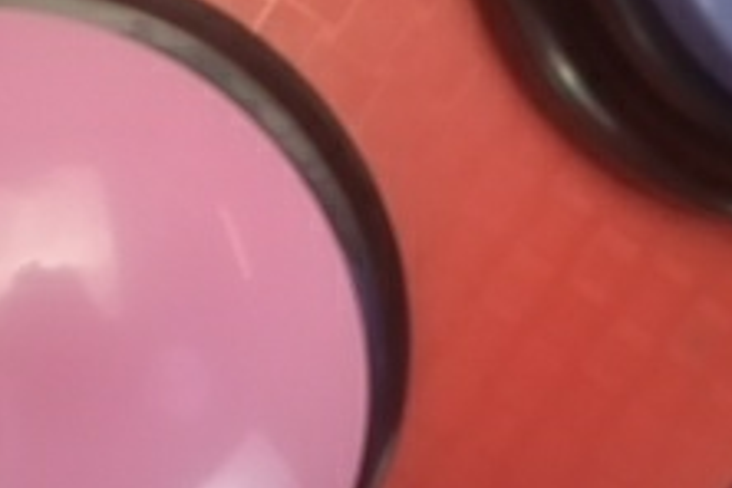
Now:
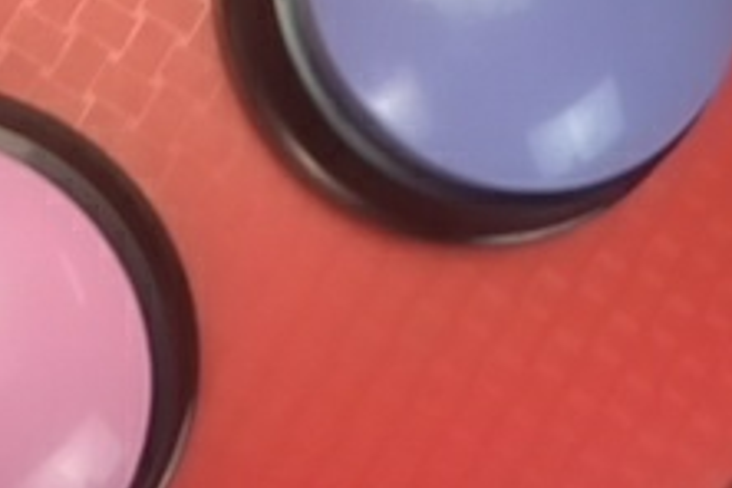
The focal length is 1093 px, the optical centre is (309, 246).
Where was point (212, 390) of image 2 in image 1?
[413, 405]
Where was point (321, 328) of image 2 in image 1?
[565, 327]
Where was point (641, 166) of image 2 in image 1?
out of view
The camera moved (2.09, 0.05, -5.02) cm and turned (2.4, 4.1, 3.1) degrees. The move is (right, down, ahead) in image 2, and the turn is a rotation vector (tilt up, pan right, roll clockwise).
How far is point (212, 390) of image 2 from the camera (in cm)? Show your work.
Match in image 1: (413, 405)
Lens distortion: small
With the camera's turn undone = (413, 405) rotated by (-2.4, -4.1, -3.1) degrees = (345, 447)
Shift in x = 345 - 212 = 133 px
Pixels from centre = 345 - 309 = 36 px
Depth = (focal length × move right - pixels from centre × move ahead) / shift = (1093 × 2.09 - 36 × (-5.02)) / 133 = (2284.37 - (-180.72)) / 133 = 2465.09 / 133 = 18.5 cm
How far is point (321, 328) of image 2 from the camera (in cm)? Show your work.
Match in image 1: (565, 327)
Lens distortion: small
With the camera's turn undone = (565, 327) rotated by (-2.4, -4.1, -3.1) degrees = (490, 360)
Shift in x = 490 - 321 = 169 px
Pixels from centre = 490 - 309 = 181 px
Depth = (focal length × move right - pixels from centre × move ahead) / shift = (1093 × 2.09 - 181 × (-5.02)) / 169 = (2284.37 - (-908.62)) / 169 = 3192.99 / 169 = 18.9 cm
